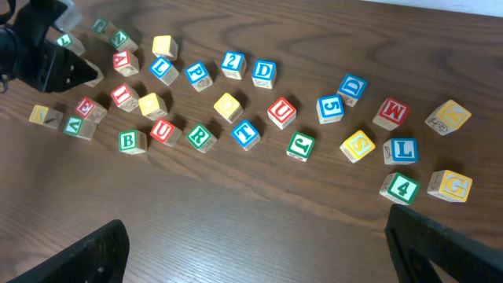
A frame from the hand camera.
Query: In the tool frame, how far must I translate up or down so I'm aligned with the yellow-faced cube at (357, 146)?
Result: It's 74 millimetres down in the gripper's frame.
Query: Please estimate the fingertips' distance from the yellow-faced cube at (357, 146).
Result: The yellow-faced cube at (357, 146) is 277 millimetres away.
